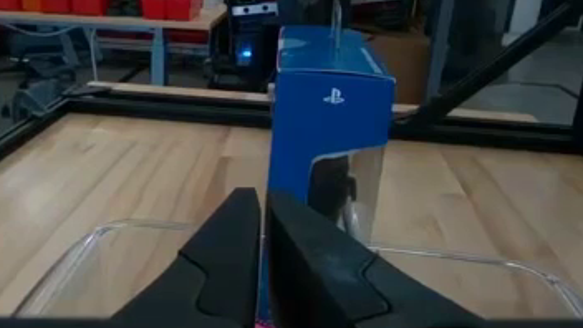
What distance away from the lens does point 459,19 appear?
2.907m

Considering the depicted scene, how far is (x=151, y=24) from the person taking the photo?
2.133 m

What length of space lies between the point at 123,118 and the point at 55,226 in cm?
32.4

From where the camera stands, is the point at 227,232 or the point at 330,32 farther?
the point at 330,32

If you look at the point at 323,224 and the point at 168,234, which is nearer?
the point at 323,224

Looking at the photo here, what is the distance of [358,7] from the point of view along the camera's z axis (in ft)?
1.807

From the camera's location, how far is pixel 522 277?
18.94 inches

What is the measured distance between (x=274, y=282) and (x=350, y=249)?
2.1 centimetres

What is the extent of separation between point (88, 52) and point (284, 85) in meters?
3.334

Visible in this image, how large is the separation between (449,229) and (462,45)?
259.8 centimetres

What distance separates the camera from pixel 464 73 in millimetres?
2953

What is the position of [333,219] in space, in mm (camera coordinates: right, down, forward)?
(25, 34, 348)

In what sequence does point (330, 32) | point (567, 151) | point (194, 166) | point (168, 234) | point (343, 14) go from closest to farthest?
point (330, 32)
point (168, 234)
point (343, 14)
point (194, 166)
point (567, 151)

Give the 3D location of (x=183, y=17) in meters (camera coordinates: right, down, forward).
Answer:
(-0.457, -0.616, 2.184)

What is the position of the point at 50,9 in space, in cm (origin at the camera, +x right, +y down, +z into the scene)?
(-102.2, -65.6, 212.6)

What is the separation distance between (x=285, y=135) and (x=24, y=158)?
1.401ft

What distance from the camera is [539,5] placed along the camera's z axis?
201.95 inches

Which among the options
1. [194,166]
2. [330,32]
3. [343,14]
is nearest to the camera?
[330,32]

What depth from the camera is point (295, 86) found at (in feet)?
0.979

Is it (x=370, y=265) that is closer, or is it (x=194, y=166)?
(x=370, y=265)

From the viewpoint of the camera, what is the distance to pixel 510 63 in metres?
0.754

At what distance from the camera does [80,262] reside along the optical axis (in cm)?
42.5

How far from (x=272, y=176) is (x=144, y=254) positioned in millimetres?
182
